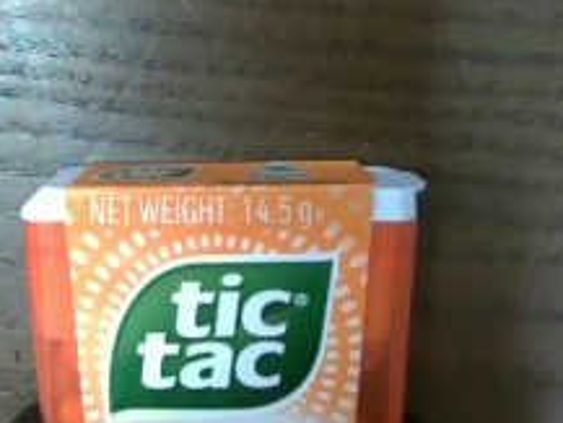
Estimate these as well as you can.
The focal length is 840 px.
From where this photo was taken, how far away is the point at x=444, y=265?
=> approx. 0.097 m
What's the z-distance of the point at x=273, y=136 from the camera?
=> approx. 0.093 m
What's the distance from my viewpoint to the orange mint box near x=224, y=346?
=> approx. 0.073 m
Depth of the point at x=377, y=338 from the viewer?
=> approx. 0.075 m
What's the distance from my viewpoint to the point at x=97, y=151?
=> approx. 0.091 m
